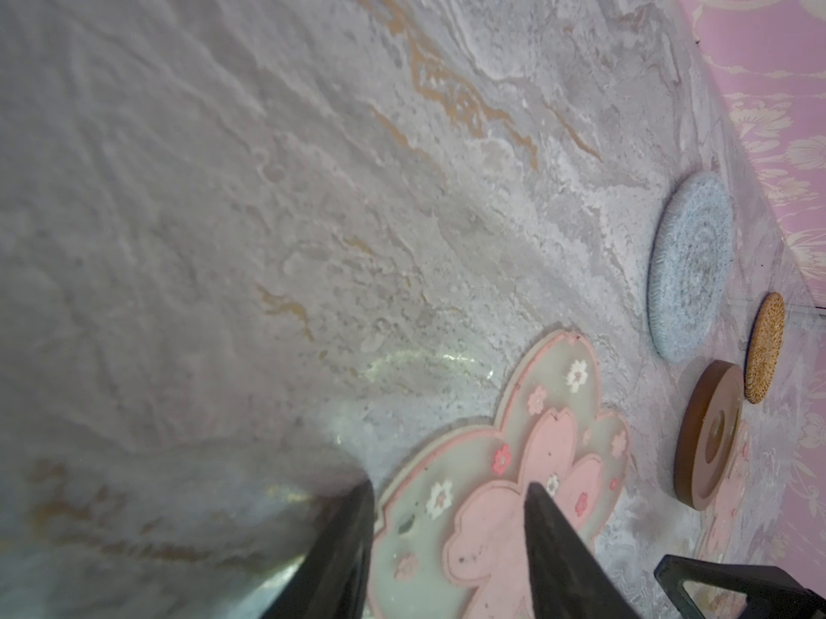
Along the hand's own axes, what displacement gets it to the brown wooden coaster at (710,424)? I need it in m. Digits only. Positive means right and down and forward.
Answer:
(0.192, 0.099, 0.126)
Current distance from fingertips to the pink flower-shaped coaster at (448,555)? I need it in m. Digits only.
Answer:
0.039
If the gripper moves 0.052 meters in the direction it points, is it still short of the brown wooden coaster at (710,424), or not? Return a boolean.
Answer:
true
